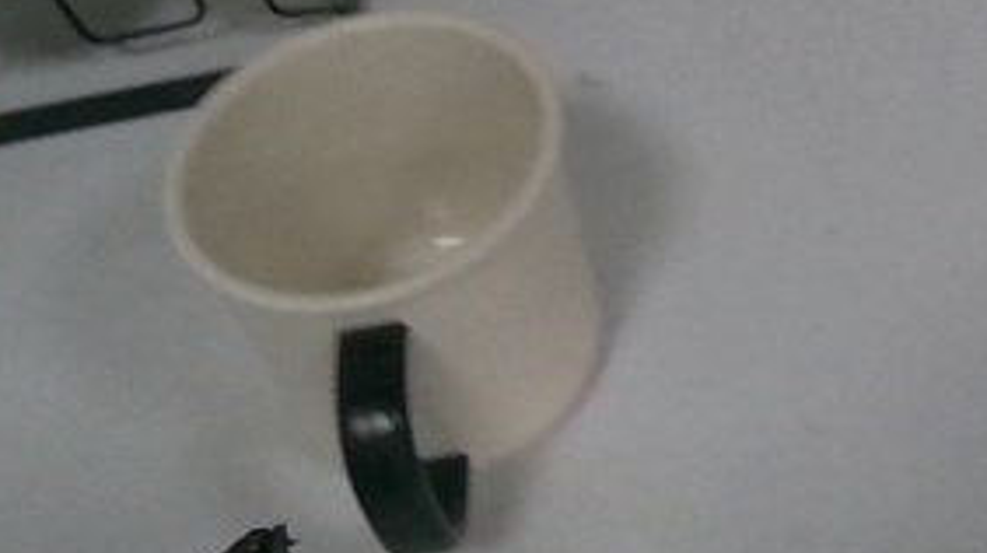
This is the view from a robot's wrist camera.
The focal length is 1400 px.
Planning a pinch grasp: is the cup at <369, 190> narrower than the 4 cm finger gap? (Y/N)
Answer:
N.
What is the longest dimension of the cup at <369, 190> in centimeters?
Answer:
12.1 cm.
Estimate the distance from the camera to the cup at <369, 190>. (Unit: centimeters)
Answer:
39.7 cm.
